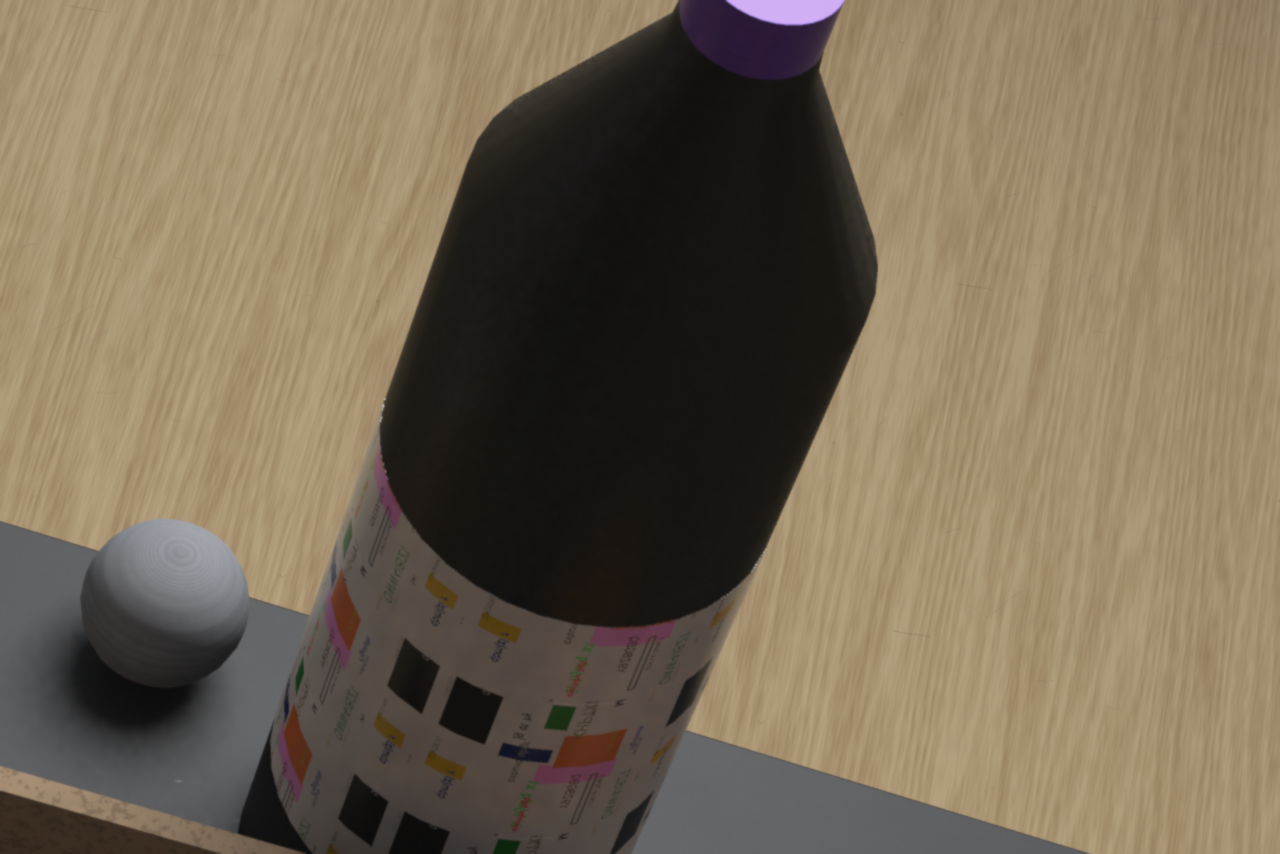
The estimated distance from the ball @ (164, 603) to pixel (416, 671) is 0.12 m.
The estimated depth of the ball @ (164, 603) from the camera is 1.30 m.
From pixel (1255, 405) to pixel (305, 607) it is 0.46 m.
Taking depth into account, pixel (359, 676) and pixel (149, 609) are 0.10 m apart.
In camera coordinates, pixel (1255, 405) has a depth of 2.47 m.
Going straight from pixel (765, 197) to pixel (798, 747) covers 1.19 m.
